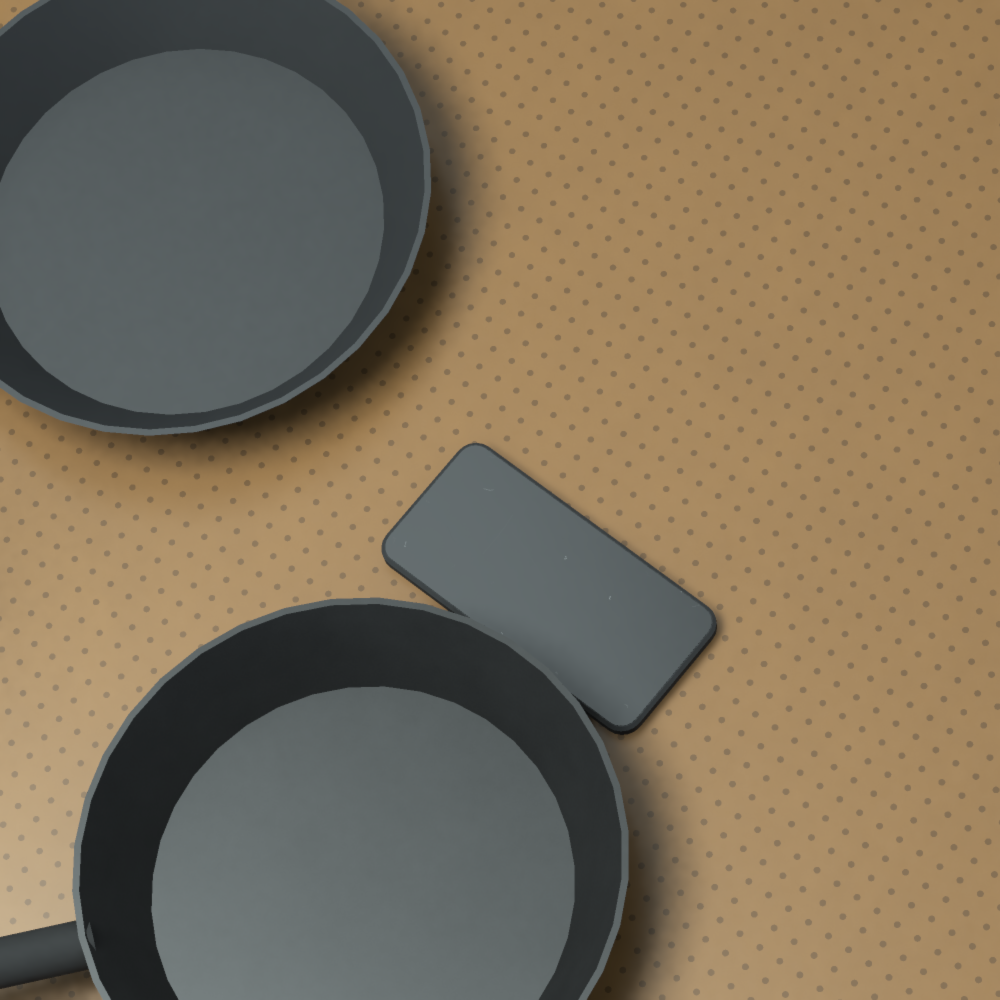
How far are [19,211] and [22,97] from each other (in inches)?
2.13

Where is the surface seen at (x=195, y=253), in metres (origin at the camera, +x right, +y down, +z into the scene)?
(-0.141, -0.114, 2.080)

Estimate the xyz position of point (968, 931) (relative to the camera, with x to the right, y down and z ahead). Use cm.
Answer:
(20.0, 18.5, 192.7)

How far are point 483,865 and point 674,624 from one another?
136 mm

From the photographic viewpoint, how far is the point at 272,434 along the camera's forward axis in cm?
204.7

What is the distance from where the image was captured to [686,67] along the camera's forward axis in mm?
2092

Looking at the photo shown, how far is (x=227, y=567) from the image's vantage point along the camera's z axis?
2.03m

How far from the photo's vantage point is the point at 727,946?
1.94 meters

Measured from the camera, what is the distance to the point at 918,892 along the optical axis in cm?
193.6

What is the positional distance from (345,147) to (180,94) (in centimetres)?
8.5

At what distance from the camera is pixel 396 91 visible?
2.06 metres

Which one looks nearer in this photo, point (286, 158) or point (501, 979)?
point (501, 979)

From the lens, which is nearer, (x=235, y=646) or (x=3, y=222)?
(x=235, y=646)

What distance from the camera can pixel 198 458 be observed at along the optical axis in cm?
204.7

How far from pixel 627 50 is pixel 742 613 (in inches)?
11.22

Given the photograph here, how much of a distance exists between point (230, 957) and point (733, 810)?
0.746 feet

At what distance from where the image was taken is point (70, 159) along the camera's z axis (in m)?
2.10

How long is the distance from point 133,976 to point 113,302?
0.33 meters

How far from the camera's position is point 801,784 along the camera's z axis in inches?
77.14

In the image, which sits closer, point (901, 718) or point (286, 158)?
point (901, 718)

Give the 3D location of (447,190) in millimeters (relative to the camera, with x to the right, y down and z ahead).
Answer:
(-24, -143, 2083)
